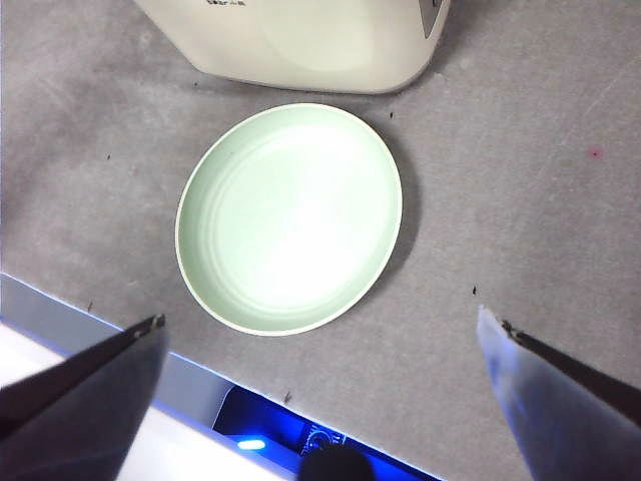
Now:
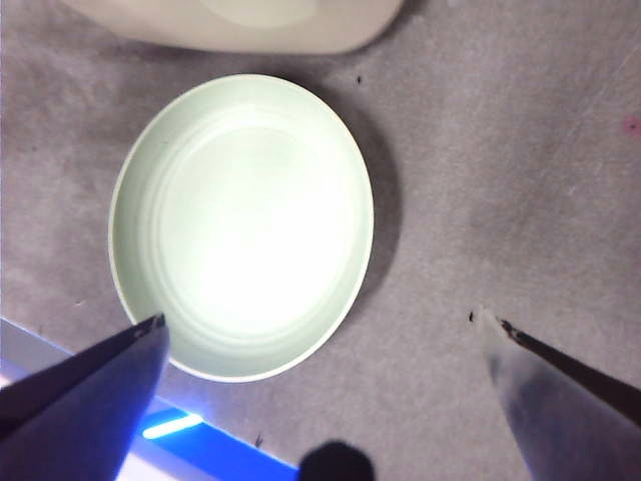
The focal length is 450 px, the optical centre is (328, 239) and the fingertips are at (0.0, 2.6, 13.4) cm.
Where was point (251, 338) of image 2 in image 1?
[289, 308]
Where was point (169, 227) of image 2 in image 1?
[226, 219]
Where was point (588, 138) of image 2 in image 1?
[563, 161]
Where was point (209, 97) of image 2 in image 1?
[273, 119]
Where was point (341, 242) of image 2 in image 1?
[371, 232]
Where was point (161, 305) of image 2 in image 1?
[213, 280]
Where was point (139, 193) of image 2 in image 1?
[207, 189]
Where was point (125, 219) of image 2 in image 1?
[192, 209]
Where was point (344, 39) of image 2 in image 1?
[382, 83]
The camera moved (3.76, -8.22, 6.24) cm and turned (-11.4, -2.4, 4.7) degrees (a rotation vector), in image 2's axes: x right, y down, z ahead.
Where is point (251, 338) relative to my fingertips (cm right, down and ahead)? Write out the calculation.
Match in image 1: (289, 308)
Lens distortion: small
Without the rotation = (289, 308) rotated by (11.4, 2.4, -4.7) degrees = (310, 220)
Shift in y = 220 - 338 = -118 px
Pixels from centre = 220 - 239 = -19 px
Depth = (focal length * move down - pixels from centre * move ahead) / shift = (450 * (-8.22) - (-19) * 6.24) / (-118) = (-3699 - (-118.56)) / (-118) = -3580.44 / (-118) = 30.3 cm
Right of the camera = (x - centre x) * depth / focal length = (251 - 328) * 30.3 / 450 = -5.2 cm
Down from the camera = (y - centre y) * depth / focal length = (338 - 239) * 30.3 / 450 = 6.7 cm
From the fingertips = (right, down, depth) - fingertips = (-5.2, 6.7, 30.3) - (0.0, 2.6, 13.4) = (-5.2, 4.1, 16.9) cm
Between the fingers? no
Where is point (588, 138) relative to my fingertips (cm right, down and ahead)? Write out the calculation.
Match in image 1: (563, 161)
Lens distortion: small
Without the rotation = (563, 161) rotated by (11.4, 2.4, -4.7) degrees = (592, 39)
Shift in y = 39 - 138 = -99 px
Pixels from centre = 39 - 239 = -200 px
Depth = (focal length * move down - pixels from centre * move ahead) / shift = (450 * (-8.22) - (-200) * 6.24) / (-99) = (-3699 - (-1248)) / (-99) = -2451 / (-99) = 24.8 cm
Right of the camera: about 14.2 cm
Down from the camera: about -5.5 cm
From the fingertips = (right, down, depth) - fingertips = (14.2, -5.5, 24.8) - (0.0, 2.6, 13.4) = (14.2, -8.1, 11.4) cm
Between the fingers? no
